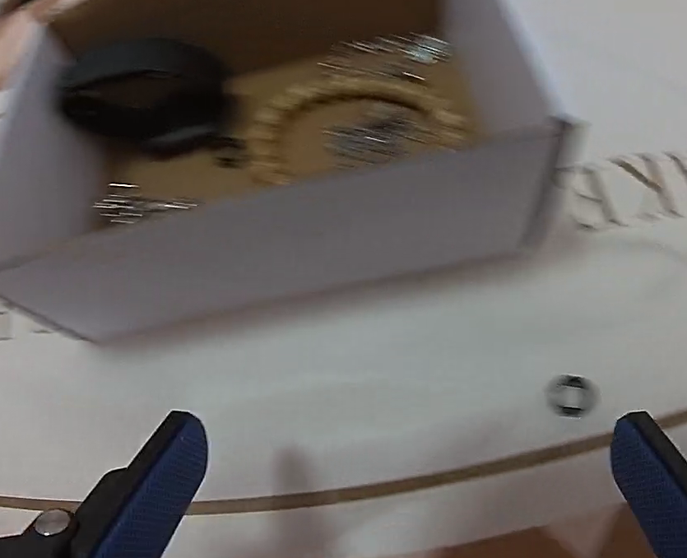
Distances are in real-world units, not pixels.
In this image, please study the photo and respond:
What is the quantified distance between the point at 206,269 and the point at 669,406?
156 mm

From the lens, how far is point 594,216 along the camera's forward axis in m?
0.170

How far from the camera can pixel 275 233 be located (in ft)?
0.428

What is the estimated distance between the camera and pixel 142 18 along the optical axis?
0.593 ft

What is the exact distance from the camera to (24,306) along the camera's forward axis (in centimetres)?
14.6

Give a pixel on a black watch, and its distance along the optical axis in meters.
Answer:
(141, 98), 0.185 meters

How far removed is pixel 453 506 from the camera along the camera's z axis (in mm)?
145

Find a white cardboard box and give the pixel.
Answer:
[272,254]

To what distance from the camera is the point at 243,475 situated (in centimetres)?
16.0

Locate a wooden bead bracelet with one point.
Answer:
(363,123)

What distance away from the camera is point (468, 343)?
0.162 metres

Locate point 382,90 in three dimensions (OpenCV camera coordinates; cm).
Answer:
(1.5, -7.8, 19.9)

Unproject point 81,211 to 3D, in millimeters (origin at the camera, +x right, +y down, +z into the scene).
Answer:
(-112, -28, 193)

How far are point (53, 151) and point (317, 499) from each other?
164 mm

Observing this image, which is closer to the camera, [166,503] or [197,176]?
[166,503]

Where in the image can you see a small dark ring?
[570, 396]

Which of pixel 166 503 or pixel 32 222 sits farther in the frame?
pixel 32 222

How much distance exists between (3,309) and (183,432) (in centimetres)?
16.3

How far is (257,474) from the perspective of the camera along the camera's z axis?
0.159 metres

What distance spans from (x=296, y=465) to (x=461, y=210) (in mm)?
96
